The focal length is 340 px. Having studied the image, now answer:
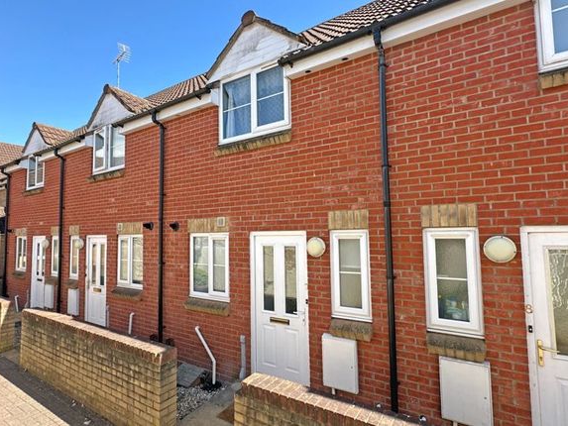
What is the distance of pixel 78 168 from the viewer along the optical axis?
30.6 feet

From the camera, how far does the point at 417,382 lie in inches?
155

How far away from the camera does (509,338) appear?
11.5 feet

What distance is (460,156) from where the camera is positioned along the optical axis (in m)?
3.86

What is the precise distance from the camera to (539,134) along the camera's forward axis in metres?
3.46

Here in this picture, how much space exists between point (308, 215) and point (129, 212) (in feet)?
15.7

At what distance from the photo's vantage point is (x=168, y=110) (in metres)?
6.82

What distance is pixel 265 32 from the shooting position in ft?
18.3

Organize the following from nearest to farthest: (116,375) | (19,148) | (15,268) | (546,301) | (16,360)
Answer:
(546,301), (116,375), (16,360), (15,268), (19,148)

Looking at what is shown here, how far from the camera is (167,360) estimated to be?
393 cm

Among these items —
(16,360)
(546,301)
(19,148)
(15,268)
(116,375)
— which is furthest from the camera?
(19,148)

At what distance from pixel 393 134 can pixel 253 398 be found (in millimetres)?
3415

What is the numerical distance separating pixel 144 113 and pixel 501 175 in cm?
667

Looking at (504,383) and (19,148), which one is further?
(19,148)

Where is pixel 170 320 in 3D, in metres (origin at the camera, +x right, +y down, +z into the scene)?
(-2.26, 2.13, 6.61)

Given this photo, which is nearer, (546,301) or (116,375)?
(546,301)

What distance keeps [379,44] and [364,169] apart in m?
1.61

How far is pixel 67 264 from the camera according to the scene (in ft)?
30.5

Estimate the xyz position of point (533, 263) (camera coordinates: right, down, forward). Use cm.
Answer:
(253, 51, 344)

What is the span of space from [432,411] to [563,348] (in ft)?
4.90

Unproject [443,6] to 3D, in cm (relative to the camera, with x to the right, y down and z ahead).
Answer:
(182, -236, 387)

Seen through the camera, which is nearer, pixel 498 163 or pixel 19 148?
pixel 498 163

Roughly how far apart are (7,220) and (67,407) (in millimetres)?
10930
